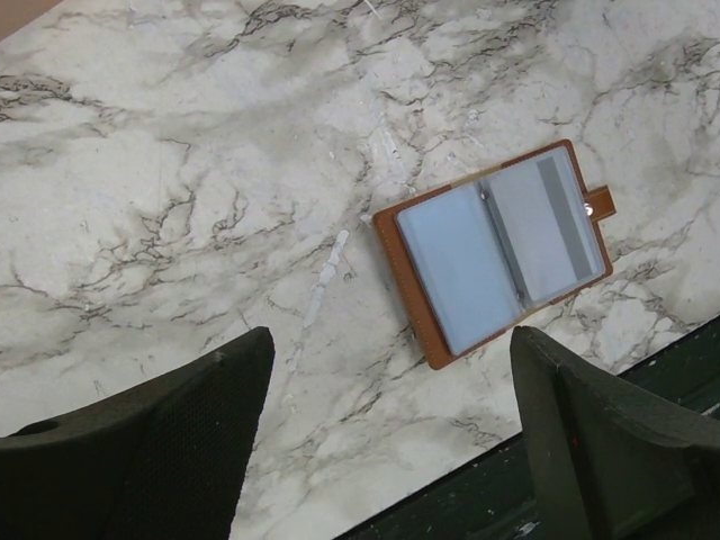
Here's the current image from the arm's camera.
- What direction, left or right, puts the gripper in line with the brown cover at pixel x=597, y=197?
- Right
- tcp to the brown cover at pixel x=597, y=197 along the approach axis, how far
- 178 mm
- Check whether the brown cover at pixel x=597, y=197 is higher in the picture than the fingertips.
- Yes
